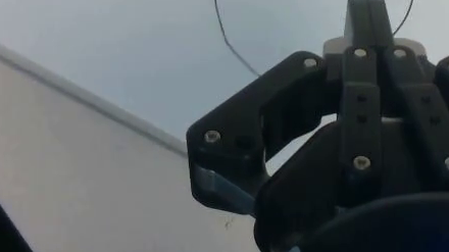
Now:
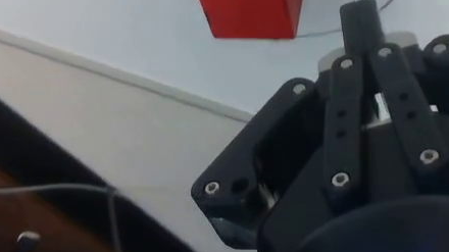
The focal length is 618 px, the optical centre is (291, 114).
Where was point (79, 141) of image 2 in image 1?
[14, 182]
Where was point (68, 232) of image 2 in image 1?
out of view
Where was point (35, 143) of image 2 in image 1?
out of view
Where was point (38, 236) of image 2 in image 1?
out of view
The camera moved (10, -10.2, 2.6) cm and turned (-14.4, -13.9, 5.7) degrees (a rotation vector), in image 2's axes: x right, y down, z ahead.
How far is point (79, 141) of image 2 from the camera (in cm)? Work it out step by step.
Same point in image 1: (14, 182)
Lens distortion: small
With the camera's turn undone = (14, 182) rotated by (14.4, 13.9, -5.7) degrees = (180, 44)
Shift in x = 180 − 79 = 101 px
Pixels from centre = 180 − 291 = -111 px
Depth = (focal length × move right − pixels from centre × move ahead) ÷ shift = (618 × 10 − (-111) × 2.6) ÷ 101 = (6180 − (-288.6)) ÷ 101 = 6468.6 ÷ 101 = 64.0 cm
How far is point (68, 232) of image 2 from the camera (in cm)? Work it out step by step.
Same point in image 1: out of view, so can't triangulate
Depth by eye ≈ 94.1 cm
